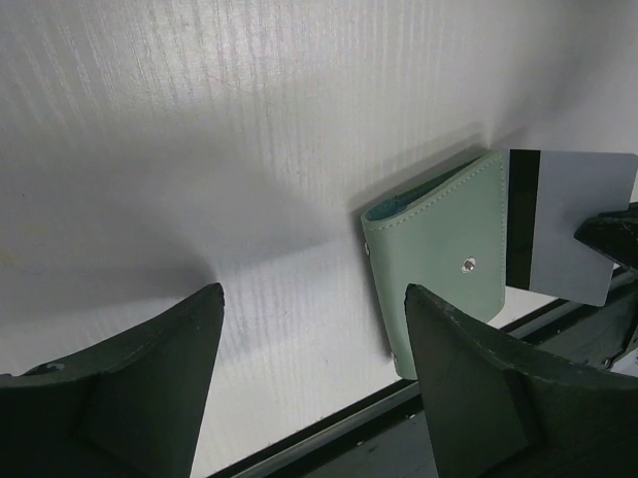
Between the whitish-grey card @ [565, 255] and the spot at [452, 318], the one lying at greater depth is the whitish-grey card @ [565, 255].
The depth of the spot at [398, 95] is 0.154 metres.
The nearer to the camera, of the spot at [363, 318] and the spot at [168, 155], is the spot at [168, 155].
Between the spot at [596, 325] and the spot at [524, 257], the one that comes first in depth is the spot at [524, 257].
The photo places the spot at [175, 91] at a depth of 0.116 metres.
The vector from the spot at [168, 155] to the whitish-grey card @ [565, 255] has a length of 0.186 metres.
